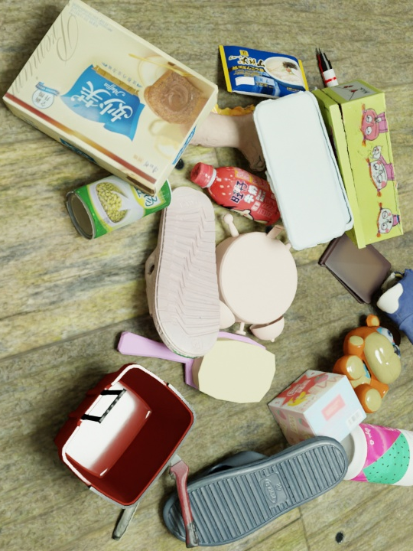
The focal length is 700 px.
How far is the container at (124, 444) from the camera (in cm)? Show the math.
Edges: (165, 382), (83, 483)
Actual span parallel to the image plane ≈ 15.2 cm
Apparent span = sqrt((165 - 83)^2 + (483 - 382)^2) = 130 px
Depth = focal length * actual span / apparent span = 700 * 15.2 / 130 = 81.8 cm
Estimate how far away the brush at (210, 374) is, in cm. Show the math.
Edges: (118, 338), (274, 377)
Actual span parallel to the image plane ≈ 21.8 cm
Apparent span = sqrt((274 - 118)^2 + (377 - 338)^2) = 161 px
Depth = focal length * actual span / apparent span = 700 * 21.8 / 161 = 94.8 cm
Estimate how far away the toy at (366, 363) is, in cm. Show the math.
Edges: (344, 337), (388, 389)
Actual span parallel to the image plane ≈ 10.7 cm
Apparent span = sqrt((388 - 344)^2 + (389 - 337)^2) = 68 px
Depth = focal length * actual span / apparent span = 700 * 10.7 / 68 = 110.1 cm
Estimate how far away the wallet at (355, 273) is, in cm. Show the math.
Edges: (330, 241), (380, 288)
Actual span parallel to the image plane ≈ 11.2 cm
Apparent span = sqrt((380 - 330)^2 + (288 - 241)^2) = 69 px
Depth = focal length * actual span / apparent span = 700 * 11.2 / 69 = 113.6 cm
